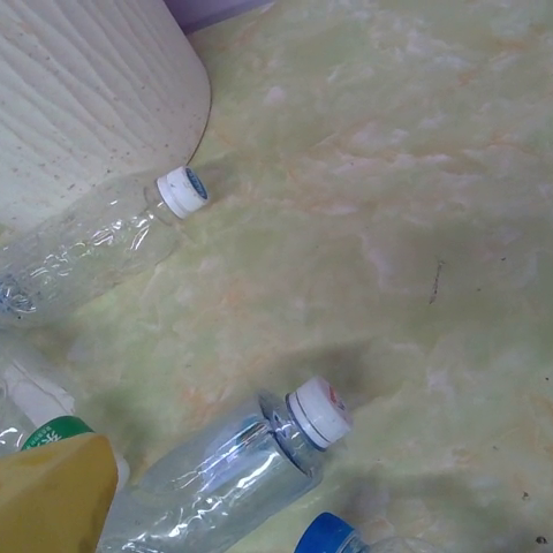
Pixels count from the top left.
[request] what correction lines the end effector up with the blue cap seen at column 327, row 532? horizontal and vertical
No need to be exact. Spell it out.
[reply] Zero inches to the left and four inches down.
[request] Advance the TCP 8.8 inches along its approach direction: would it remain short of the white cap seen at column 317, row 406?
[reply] No.
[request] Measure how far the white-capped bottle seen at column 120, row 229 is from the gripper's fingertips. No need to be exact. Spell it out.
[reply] Ten inches.
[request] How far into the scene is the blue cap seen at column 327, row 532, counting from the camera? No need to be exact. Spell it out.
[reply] Eight inches.
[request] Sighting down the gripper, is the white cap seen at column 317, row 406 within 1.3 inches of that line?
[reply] No.
